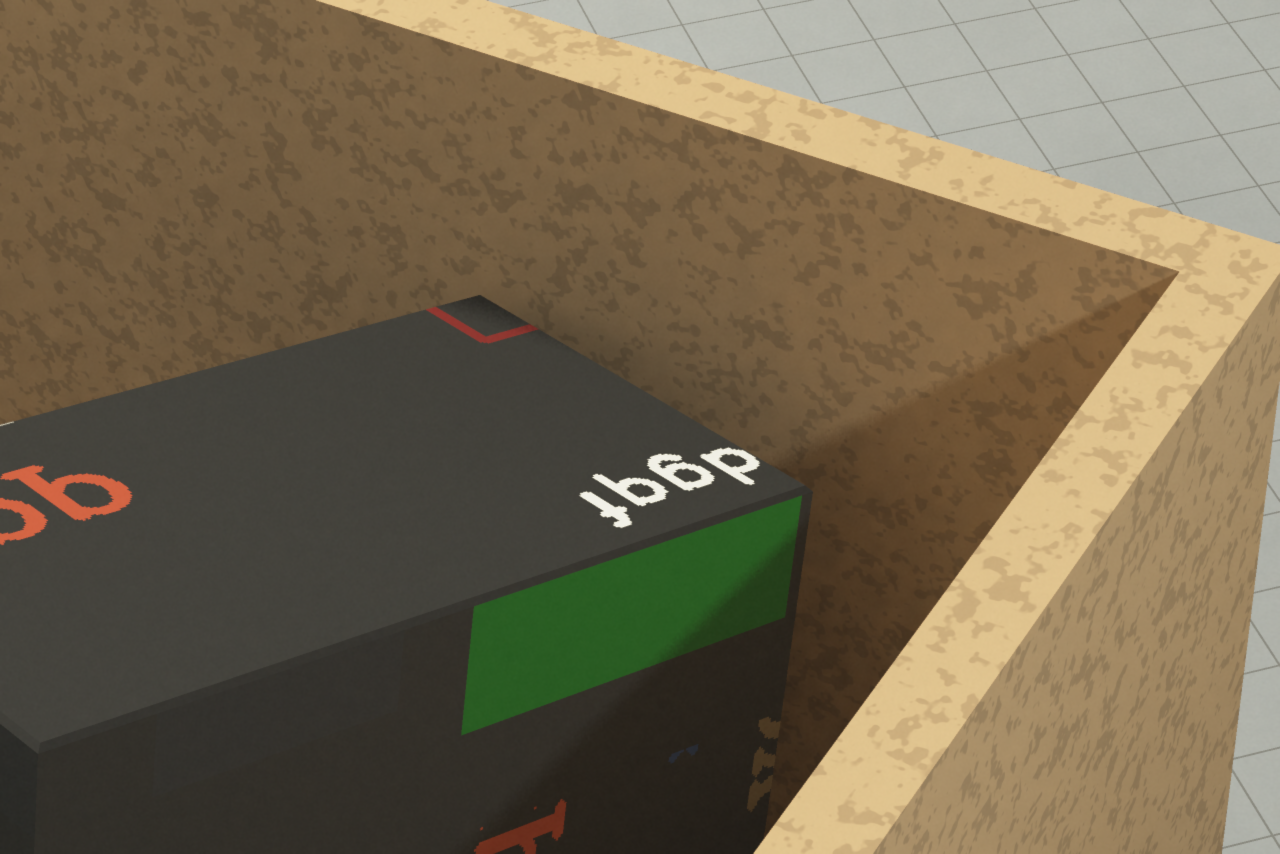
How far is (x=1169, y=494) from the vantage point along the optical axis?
470 millimetres

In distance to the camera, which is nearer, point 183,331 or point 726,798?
point 726,798

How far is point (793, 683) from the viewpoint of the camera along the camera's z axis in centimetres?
56.8

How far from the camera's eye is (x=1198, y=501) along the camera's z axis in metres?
0.484

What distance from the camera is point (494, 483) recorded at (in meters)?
0.495

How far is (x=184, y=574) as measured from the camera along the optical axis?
18.31 inches

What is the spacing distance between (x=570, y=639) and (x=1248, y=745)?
21.2 cm

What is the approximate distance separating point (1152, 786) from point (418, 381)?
0.113 metres

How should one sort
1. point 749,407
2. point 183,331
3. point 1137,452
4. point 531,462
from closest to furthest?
1. point 1137,452
2. point 531,462
3. point 749,407
4. point 183,331

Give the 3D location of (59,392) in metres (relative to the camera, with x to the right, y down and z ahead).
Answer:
(-0.094, -0.006, 0.616)

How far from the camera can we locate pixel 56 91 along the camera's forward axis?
57.4cm

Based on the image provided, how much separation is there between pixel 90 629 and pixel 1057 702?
115mm

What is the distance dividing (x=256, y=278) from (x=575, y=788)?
0.117m

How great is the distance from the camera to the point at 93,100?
1.872ft

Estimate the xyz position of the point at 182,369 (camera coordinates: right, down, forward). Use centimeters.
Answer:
(-7.1, -0.9, 59.7)

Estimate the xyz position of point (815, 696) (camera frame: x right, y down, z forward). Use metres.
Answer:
(0.026, 0.040, 0.567)

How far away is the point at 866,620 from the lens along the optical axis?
55.2cm

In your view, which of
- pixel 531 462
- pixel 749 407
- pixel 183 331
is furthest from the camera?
pixel 183 331

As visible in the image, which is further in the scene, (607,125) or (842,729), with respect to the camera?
(842,729)

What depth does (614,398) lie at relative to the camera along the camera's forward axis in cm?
52.1

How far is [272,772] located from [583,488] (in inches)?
2.54

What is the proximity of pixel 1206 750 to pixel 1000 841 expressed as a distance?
0.087 metres
